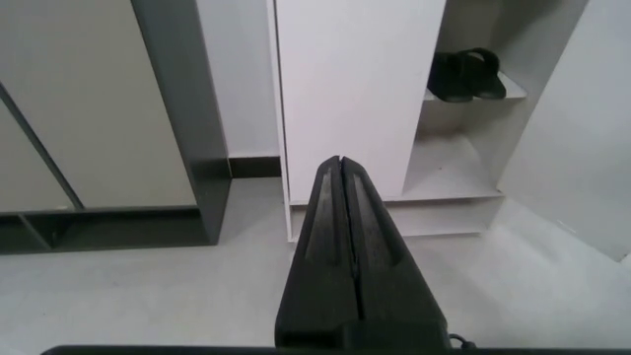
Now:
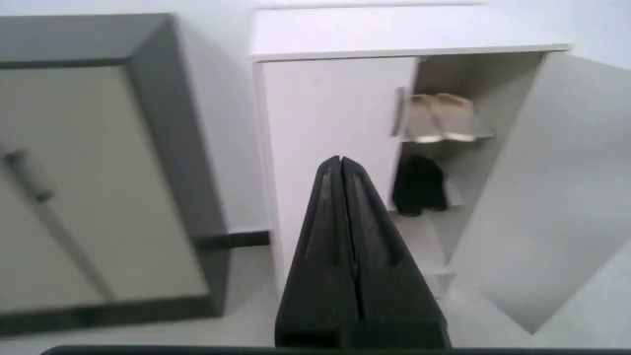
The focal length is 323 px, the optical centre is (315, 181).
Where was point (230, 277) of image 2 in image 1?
[229, 206]
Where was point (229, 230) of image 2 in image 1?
[231, 154]
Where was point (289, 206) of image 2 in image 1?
[299, 66]
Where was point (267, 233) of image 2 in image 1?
[275, 160]
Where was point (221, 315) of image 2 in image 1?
[216, 243]
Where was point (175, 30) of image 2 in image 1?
out of view
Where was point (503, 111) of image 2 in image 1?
out of view
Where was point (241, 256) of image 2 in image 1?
[243, 187]
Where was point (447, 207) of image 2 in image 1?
[502, 95]
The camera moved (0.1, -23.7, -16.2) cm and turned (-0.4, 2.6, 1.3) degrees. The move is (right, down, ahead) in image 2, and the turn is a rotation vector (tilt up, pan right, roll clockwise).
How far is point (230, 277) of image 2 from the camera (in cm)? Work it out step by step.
In image 1: (229, 206)
Lens distortion: small
Corrected for the turn = (229, 206) rotated by (0.4, -2.6, -1.3) degrees = (214, 206)
Shift in y = 206 - 277 = -71 px
Pixels from centre = 206 - 181 = 25 px
Depth = (focal length · move down - pixels from centre · move ahead) / shift = (323 · (-23.7) - 25 · (-16.2)) / (-71) = (-7655.1 - (-405)) / (-71) = -7250.1 / (-71) = 102.1 cm
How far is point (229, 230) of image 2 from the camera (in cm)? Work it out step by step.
In image 1: (231, 154)
Lens distortion: small
Corrected for the turn = (231, 154) rotated by (0.4, -2.6, -1.3) degrees = (214, 153)
Shift in y = 153 - 230 = -77 px
Pixels from centre = 153 - 181 = -28 px
Depth = (focal length · move down - pixels from centre · move ahead) / shift = (323 · (-23.7) - (-28) · (-16.2)) / (-77) = (-7655.1 - 453.6) / (-77) = -8108.7 / (-77) = 105.3 cm
